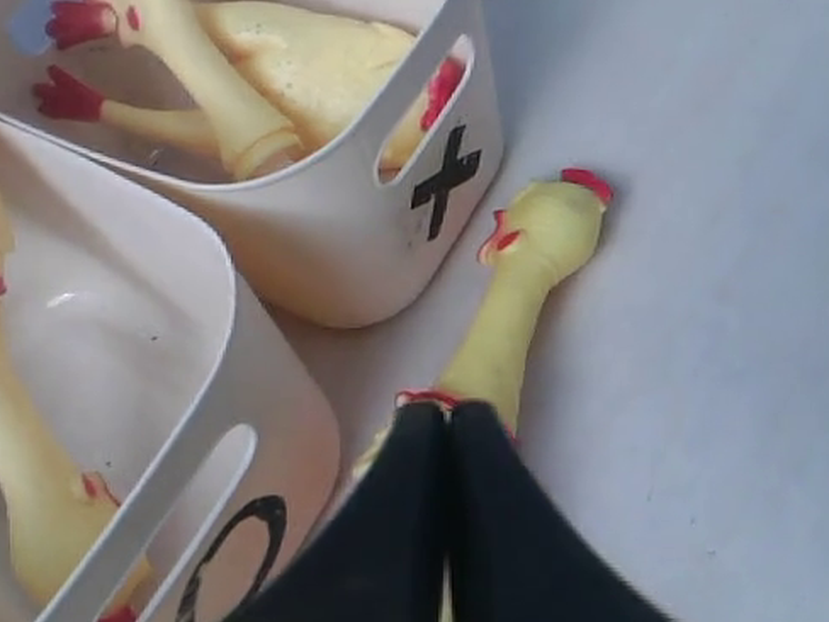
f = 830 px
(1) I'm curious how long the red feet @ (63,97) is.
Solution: Approximately 3.6 cm.
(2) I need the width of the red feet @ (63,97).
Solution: Approximately 2.4 cm.
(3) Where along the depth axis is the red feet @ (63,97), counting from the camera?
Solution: Approximately 44.2 cm.
